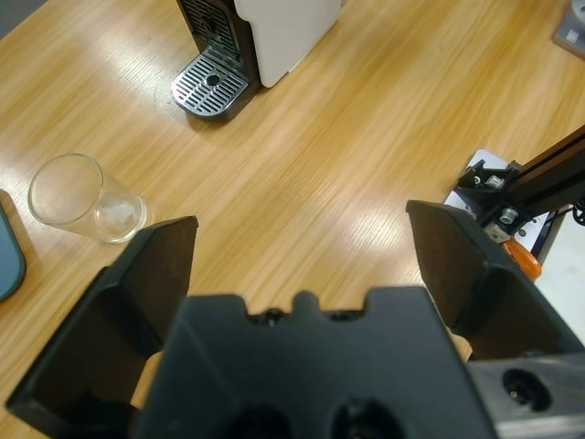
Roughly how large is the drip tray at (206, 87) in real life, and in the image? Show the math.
Actual size ~ 7.4 cm
Opposite edges: (187, 110), (224, 68)
Size in the image = sqrt((224 - 187)**2 + (110 - 68)**2) = 56 px
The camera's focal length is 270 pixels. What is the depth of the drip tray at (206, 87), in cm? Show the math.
Distance from the camera = focal length * actual size / size in the image = 270 * 7.4 / 56 = 35.7 cm
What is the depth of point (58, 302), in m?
0.302
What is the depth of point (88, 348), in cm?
6.6
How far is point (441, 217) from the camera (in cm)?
9.9
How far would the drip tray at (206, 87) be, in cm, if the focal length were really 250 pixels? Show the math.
Distance from the camera = focal length * actual size / size in the image = 250 * 7.4 / 56 = 33.0 cm
